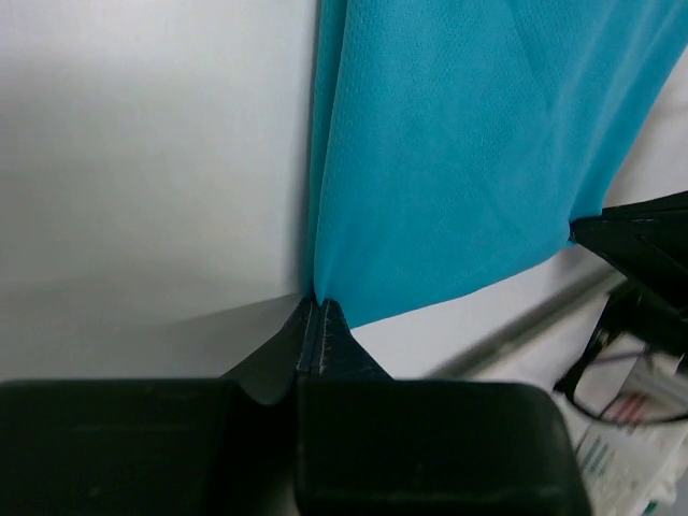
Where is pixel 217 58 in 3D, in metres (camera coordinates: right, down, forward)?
(-0.027, -0.047, 0.097)

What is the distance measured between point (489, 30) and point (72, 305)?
0.493ft

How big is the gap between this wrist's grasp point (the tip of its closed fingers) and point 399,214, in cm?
4.6

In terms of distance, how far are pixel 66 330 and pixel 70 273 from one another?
1.6 cm

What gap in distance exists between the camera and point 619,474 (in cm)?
66.2

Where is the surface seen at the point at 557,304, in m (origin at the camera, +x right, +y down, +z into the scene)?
(0.173, 0.033, 0.327)

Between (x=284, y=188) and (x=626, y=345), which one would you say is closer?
(x=284, y=188)

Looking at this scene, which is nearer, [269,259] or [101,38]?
[101,38]

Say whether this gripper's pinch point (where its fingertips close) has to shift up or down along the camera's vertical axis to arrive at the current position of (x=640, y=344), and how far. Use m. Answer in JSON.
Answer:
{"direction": "down", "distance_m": 0.068}

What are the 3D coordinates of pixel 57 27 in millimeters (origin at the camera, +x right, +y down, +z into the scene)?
(-52, -43, 77)

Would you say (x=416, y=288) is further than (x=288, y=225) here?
Yes

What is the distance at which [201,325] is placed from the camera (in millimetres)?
127

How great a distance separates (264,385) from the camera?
0.074m

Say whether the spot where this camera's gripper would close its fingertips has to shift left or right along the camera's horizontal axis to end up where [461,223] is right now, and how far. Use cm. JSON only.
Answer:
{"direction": "right", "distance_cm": 6.1}

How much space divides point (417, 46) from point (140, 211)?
91mm

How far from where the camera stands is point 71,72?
8.1 centimetres

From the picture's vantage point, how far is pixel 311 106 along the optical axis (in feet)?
0.385

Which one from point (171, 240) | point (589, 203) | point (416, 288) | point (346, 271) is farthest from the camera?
point (589, 203)

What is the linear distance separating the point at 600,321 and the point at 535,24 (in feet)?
1.147

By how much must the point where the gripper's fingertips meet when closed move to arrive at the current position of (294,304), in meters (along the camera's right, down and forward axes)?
(-0.009, -0.002, -0.002)

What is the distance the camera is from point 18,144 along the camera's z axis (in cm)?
8.1

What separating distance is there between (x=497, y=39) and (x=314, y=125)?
0.251 feet

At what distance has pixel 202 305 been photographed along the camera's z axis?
0.408 feet

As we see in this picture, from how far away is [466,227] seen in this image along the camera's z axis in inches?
7.48

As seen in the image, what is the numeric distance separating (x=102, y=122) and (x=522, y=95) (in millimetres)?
152

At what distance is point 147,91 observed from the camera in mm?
91

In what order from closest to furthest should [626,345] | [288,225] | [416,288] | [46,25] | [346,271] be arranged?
[46,25] < [288,225] < [346,271] < [416,288] < [626,345]
